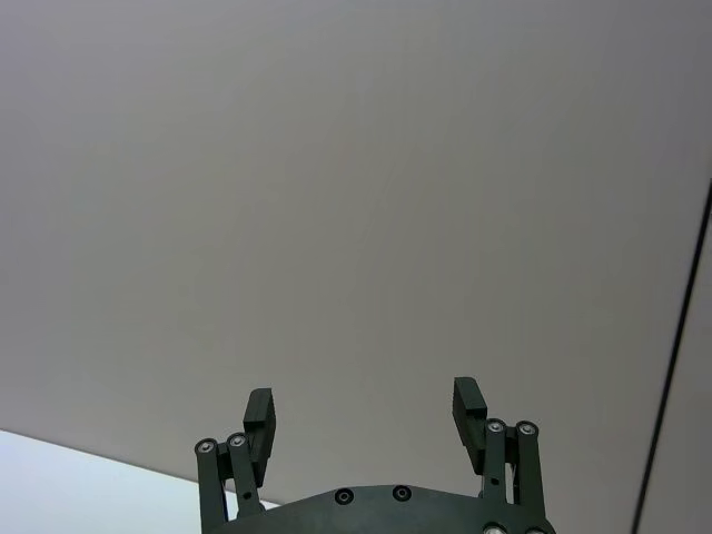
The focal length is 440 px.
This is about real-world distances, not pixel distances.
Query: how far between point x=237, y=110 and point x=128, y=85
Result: around 10.8 cm
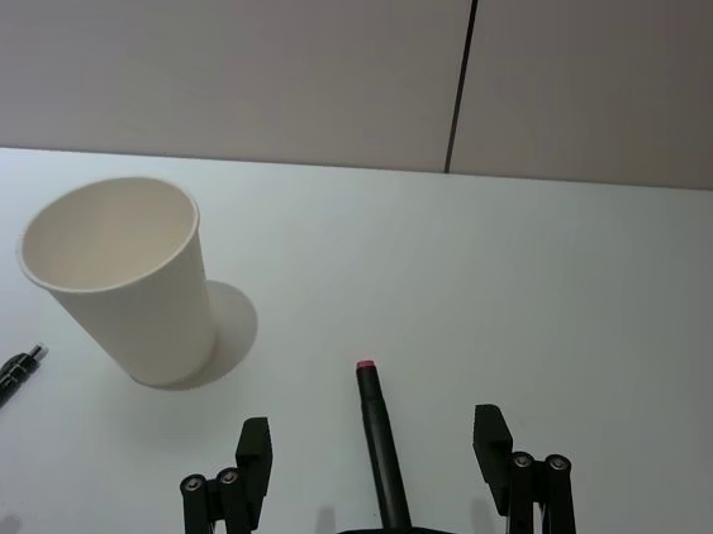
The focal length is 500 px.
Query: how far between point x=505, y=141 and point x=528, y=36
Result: around 9.1 cm
